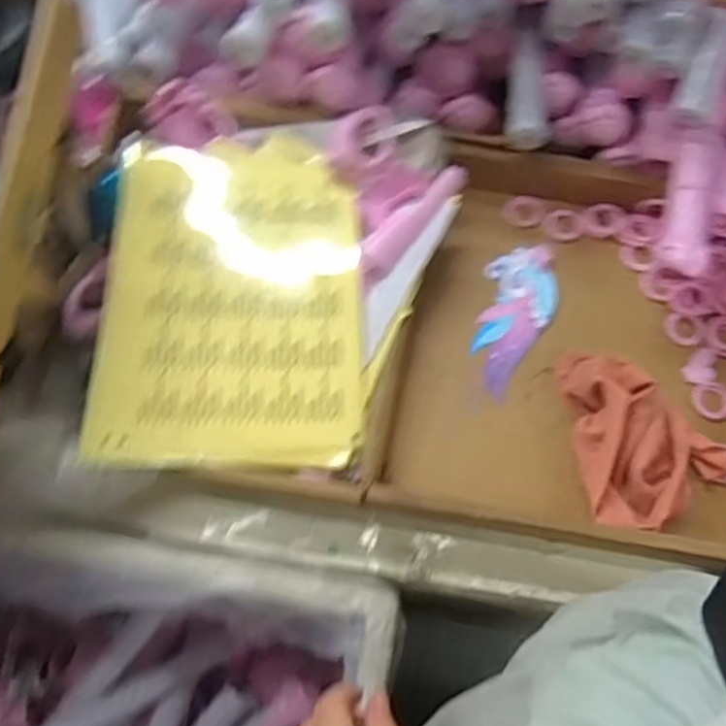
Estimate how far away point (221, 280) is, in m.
0.659
